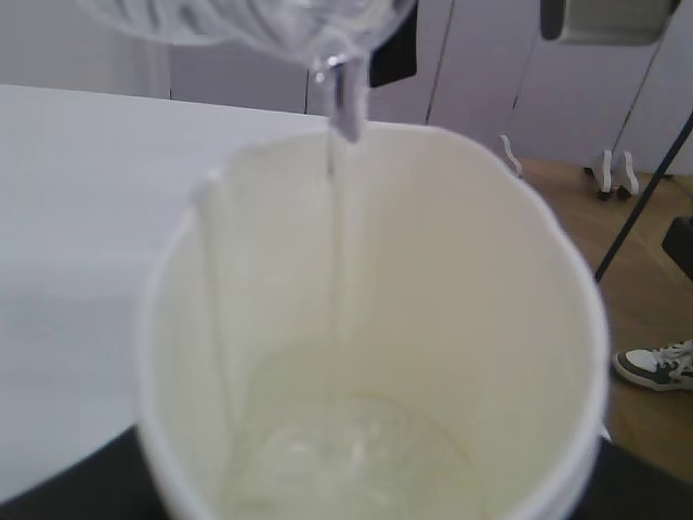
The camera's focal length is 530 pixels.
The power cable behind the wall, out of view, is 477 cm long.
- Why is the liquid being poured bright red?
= The liquid isn't red; it is clear.
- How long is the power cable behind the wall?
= The power cable is 477 cm long.
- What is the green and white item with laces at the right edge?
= A sneaker
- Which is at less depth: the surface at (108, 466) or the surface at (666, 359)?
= surface at (108, 466)
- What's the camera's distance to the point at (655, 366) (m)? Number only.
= 1.30
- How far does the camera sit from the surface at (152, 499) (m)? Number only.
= 0.06
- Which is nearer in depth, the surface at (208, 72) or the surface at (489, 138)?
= surface at (208, 72)
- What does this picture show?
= Clear liquid is being poured from a transparent container into a pale cup, with a white surface, a wooden-looking floor and grey panels behind.
